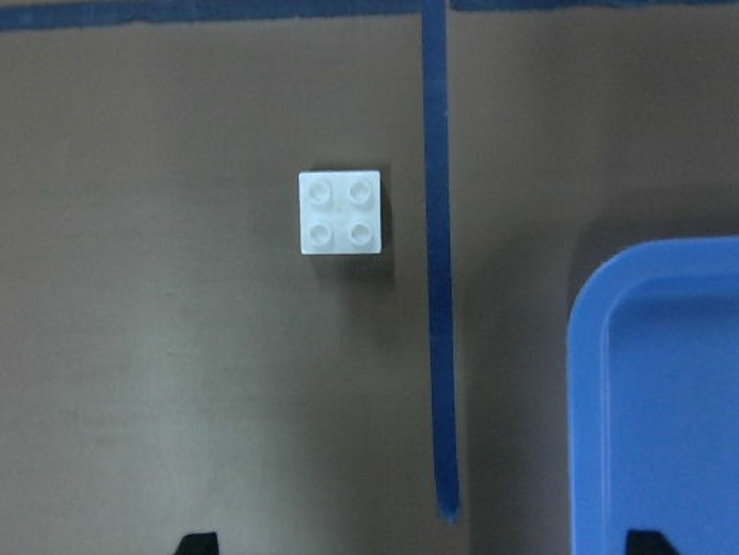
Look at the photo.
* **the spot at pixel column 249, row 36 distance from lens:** 10.3in
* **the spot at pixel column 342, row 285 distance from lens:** 10.6in
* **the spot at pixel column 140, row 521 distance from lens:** 11.0in
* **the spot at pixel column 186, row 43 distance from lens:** 10.3in
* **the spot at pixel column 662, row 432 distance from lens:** 10.5in
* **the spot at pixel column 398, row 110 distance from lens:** 10.3in
